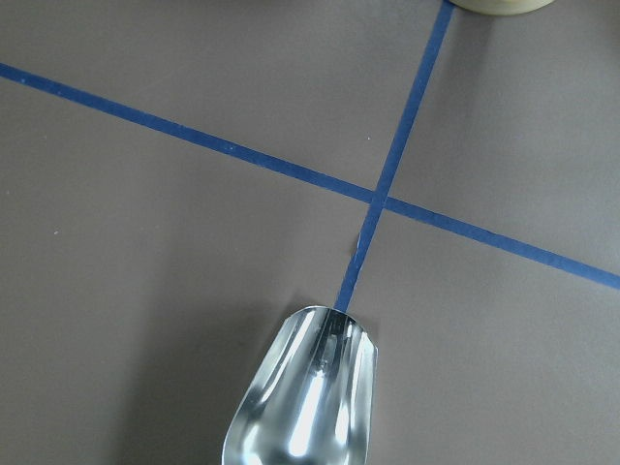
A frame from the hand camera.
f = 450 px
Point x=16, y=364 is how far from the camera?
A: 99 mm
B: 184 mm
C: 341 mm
C
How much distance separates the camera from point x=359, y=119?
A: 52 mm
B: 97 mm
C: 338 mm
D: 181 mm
C
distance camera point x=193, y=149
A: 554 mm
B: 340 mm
B
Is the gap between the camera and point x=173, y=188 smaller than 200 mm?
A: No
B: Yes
A
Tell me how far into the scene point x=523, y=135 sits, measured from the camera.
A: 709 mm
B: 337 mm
B
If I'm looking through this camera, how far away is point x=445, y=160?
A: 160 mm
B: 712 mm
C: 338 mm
C
